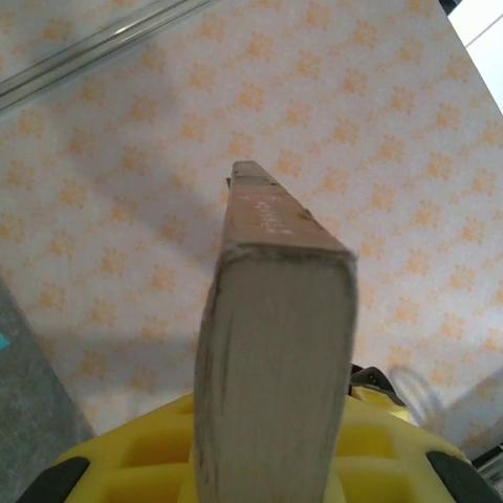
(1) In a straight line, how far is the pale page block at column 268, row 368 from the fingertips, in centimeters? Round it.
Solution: The pale page block at column 268, row 368 is 5cm away.
